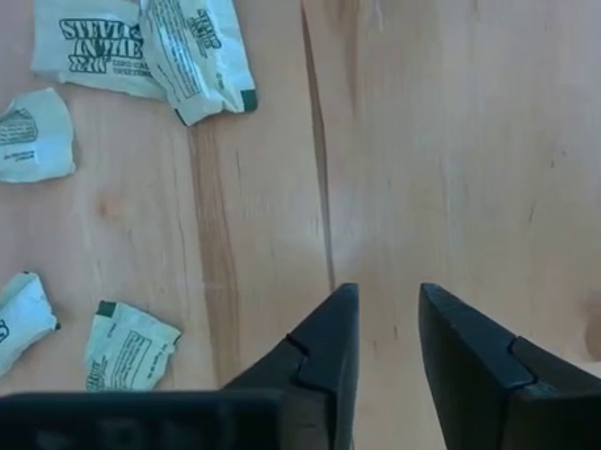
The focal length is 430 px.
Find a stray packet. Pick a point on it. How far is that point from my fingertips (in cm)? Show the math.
Where the fingertips would meet: pixel (397, 308), depth ~ 10.9 cm
Stray packet: pixel (194, 50), depth ~ 13.5 cm
Forward = object depth - fingertip depth = 13.5 - 10.9 = 2.6 cm
Right of the fingertips ~ -6.2 cm
Down from the fingertips ~ -7.7 cm
Total distance = sqrt(forward**2 + right**2 + down**2) = sqrt(2.6**2 + (-6.2)**2 + (-7.7)**2) = 10.2 cm
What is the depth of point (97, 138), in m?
0.148
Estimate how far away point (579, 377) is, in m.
0.064
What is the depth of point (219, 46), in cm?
13.6
